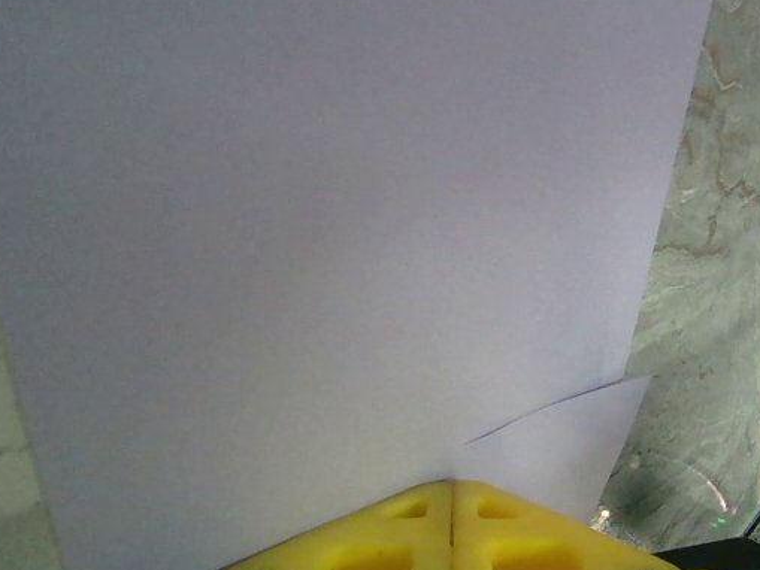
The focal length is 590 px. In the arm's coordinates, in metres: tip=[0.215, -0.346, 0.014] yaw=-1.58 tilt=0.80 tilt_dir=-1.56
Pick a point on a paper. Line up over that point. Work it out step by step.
Paper: at (317, 196)
Going straight down, the gripper lands at: (439, 509)
Gap right in the picture ≈ -0.018 m
Gap up in the picture ≈ 0.056 m
Picture right, in the arm's axes = (cos(yaw), sin(yaw)) = (cos(-1.58), sin(-1.58)) = (-0.009, -1.000)
Picture up, in the arm's axes = (-sin(yaw), cos(yaw)) = (1.000, -0.009)
Move = gap right * picture right + gap up * picture up = -0.018 * (-0.009, -1.000) + 0.056 * (1.000, -0.009) = (0.056, 0.017) m
Target = tip + move = (0.215, -0.346) + (0.056, 0.017) = (0.271, -0.329) m
Length of the move = sqrt(0.056^2 + 0.017^2) = 0.059 m
Lined up before moving (within 0.02 m)? 0.059 >= 0.02, so no
